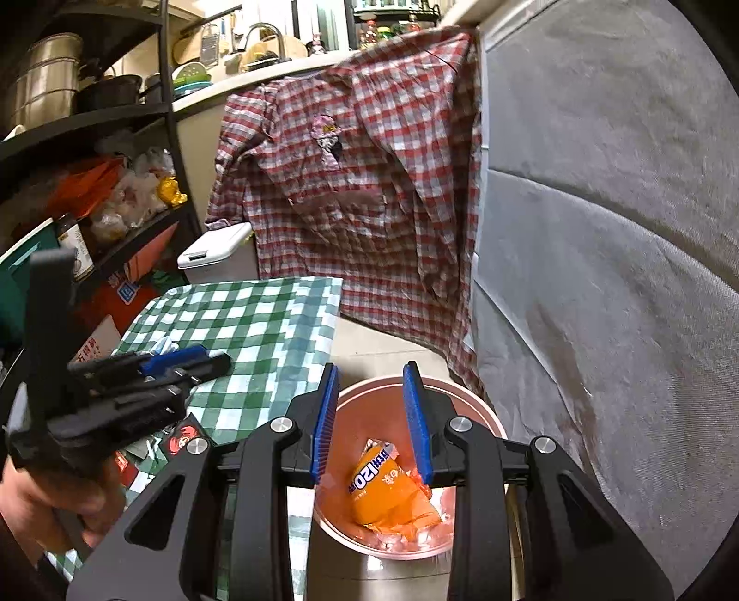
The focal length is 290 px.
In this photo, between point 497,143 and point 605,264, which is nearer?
point 605,264

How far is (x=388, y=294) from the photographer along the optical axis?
80.0cm

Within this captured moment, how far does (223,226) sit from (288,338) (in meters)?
0.626

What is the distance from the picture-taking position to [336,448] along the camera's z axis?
0.381 meters

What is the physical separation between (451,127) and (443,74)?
10.4cm

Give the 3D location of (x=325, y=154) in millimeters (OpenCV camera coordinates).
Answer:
(-111, -380, 648)

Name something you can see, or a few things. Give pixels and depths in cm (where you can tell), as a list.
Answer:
- black-and-red wrapper (183, 437)
- orange snack bag (393, 495)
- cluttered black shelf (93, 139)
- pink bin (467, 402): 34.9 cm

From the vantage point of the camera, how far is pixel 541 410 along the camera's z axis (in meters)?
0.268

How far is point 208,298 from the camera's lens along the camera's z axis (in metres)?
0.527

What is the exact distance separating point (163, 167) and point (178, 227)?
225 millimetres

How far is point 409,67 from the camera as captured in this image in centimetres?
38.7

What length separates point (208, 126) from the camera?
65.9 cm

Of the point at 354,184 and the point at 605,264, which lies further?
the point at 354,184

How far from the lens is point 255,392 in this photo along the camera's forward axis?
1.102 feet

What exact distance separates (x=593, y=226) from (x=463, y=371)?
1.619ft

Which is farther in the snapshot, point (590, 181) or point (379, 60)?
point (379, 60)

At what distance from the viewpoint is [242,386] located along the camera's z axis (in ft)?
1.130

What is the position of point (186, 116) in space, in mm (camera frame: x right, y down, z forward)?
(-596, -609, 628)
